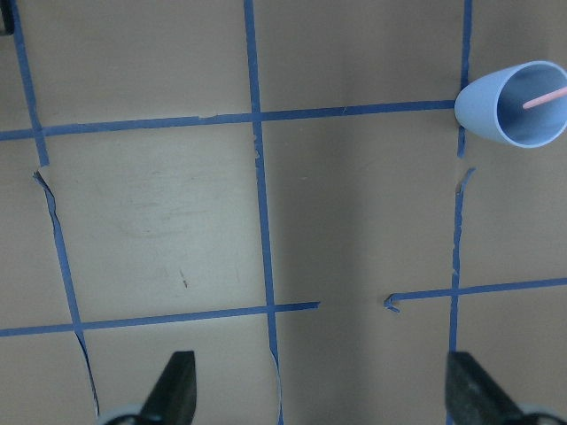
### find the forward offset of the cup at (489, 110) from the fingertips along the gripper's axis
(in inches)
9.5in

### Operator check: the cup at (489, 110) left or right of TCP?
right

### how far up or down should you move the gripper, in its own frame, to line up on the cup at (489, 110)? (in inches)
up: 5.1in

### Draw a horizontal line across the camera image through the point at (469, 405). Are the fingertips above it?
yes

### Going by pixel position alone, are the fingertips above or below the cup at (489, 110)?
below

